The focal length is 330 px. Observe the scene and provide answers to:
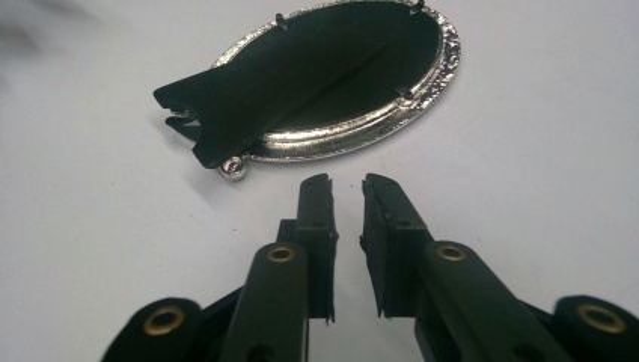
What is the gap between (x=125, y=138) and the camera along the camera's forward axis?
0.597ft

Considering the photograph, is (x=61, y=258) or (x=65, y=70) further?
(x=65, y=70)

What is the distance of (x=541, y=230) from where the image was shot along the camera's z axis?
142 millimetres

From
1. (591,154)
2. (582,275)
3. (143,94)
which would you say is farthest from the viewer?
(143,94)

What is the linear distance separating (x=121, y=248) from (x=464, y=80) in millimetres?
205

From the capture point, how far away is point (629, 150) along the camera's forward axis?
0.541ft

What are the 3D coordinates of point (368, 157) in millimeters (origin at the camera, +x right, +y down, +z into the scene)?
(25, -12, 168)

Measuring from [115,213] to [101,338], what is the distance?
5.6 centimetres

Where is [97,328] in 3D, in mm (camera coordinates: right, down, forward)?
(-85, 57, 125)

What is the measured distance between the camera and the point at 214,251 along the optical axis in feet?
0.464

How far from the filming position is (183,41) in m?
0.234

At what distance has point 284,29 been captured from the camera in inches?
8.30

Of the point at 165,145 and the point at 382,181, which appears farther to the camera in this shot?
the point at 165,145

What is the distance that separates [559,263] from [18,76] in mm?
328

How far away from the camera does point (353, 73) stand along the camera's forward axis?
0.182 meters

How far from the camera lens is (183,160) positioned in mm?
171

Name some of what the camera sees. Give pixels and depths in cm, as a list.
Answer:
- stand (226, 113): 16.3 cm

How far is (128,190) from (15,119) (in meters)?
0.101
